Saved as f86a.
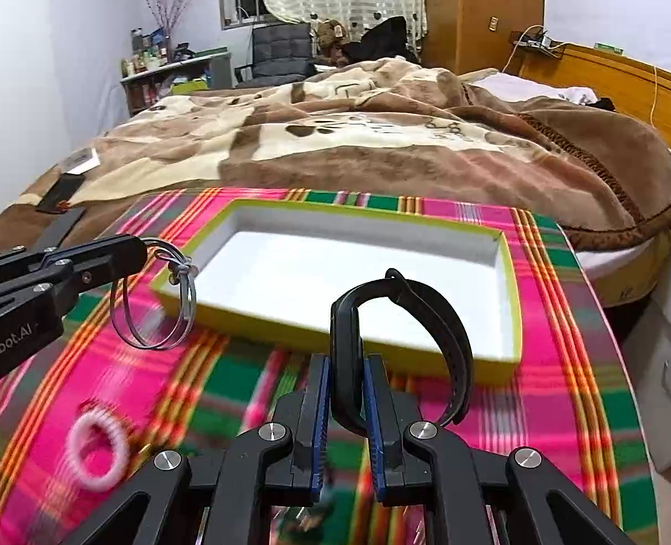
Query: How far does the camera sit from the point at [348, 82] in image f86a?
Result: 119.7 cm.
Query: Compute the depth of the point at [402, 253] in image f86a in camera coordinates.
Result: 31.9 cm.
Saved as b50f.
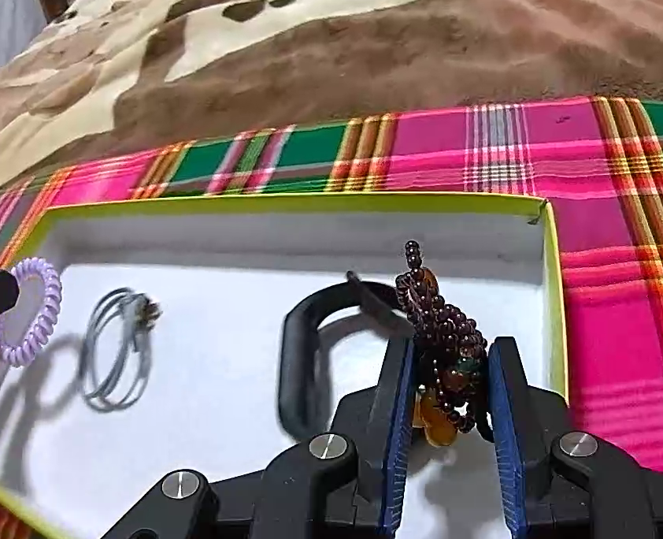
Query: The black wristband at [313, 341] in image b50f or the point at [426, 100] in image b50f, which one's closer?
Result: The black wristband at [313, 341] in image b50f.
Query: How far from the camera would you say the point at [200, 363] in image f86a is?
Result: 23.1 cm.
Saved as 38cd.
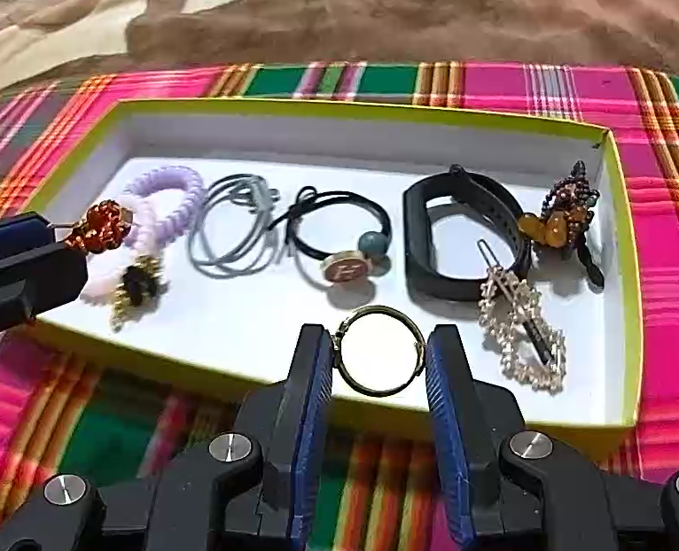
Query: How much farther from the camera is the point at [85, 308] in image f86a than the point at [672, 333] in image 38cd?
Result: 8.4 cm.
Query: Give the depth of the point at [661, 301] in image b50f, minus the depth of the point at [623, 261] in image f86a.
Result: -34.2 cm.
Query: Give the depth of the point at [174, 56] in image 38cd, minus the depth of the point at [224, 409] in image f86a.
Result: 33.7 cm.
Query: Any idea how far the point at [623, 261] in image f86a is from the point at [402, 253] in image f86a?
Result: 53.0 cm.
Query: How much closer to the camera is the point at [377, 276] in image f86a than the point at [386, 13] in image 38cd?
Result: 23.8 cm.
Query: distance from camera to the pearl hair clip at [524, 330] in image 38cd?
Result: 19.2 cm.
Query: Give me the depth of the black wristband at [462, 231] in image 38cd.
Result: 24.3 cm.
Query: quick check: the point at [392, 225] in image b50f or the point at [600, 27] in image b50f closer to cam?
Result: The point at [392, 225] in image b50f.
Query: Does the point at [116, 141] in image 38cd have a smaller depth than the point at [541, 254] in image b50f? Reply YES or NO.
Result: NO.
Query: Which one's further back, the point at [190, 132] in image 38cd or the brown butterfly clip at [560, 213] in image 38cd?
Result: The point at [190, 132] in image 38cd.
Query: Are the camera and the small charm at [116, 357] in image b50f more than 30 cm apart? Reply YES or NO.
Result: NO.
